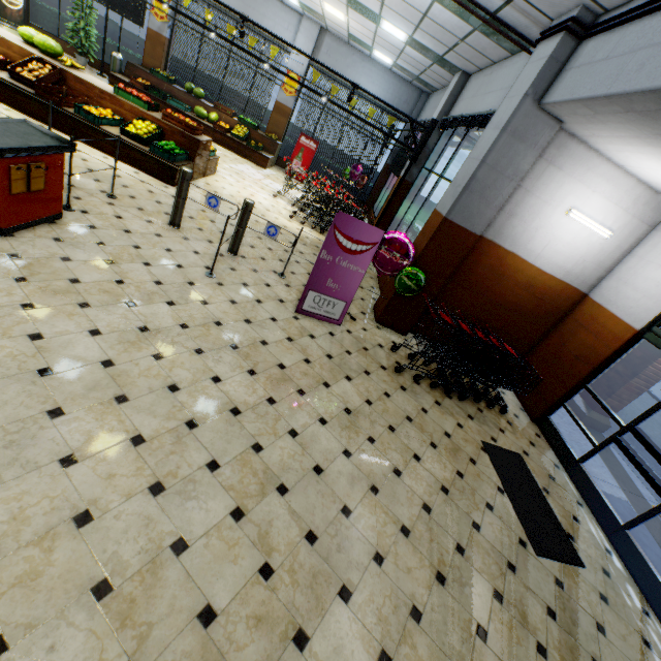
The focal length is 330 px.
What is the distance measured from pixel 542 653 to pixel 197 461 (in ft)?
10.9

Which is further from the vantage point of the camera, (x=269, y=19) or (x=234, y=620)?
(x=269, y=19)

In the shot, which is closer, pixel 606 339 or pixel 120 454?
pixel 120 454

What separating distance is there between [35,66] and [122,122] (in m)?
1.73

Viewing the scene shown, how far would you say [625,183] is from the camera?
5.18 m

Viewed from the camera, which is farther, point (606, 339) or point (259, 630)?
point (606, 339)

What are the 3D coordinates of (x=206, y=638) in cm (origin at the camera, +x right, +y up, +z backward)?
(-73, -181, -194)

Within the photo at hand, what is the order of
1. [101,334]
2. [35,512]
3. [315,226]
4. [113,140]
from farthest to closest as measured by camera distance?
[315,226] → [113,140] → [101,334] → [35,512]

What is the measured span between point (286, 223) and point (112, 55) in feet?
35.3

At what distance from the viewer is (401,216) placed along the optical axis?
10.3 m

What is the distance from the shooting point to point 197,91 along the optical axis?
12.5 meters

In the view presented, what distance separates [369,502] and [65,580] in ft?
7.52

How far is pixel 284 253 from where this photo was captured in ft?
23.2

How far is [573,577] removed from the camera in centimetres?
360

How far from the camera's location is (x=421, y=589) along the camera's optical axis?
9.02ft

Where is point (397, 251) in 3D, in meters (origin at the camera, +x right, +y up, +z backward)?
(1.07, 1.27, -5.30)

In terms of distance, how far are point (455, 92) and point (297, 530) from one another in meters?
10.4

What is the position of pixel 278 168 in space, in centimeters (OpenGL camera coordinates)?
(-224, 693, -1416)

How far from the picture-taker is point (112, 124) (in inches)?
274

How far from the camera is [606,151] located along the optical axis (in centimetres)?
475

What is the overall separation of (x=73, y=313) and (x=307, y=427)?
2.65 metres

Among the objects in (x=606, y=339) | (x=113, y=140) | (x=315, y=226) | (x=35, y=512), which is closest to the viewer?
(x=35, y=512)

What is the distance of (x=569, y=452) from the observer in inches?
210
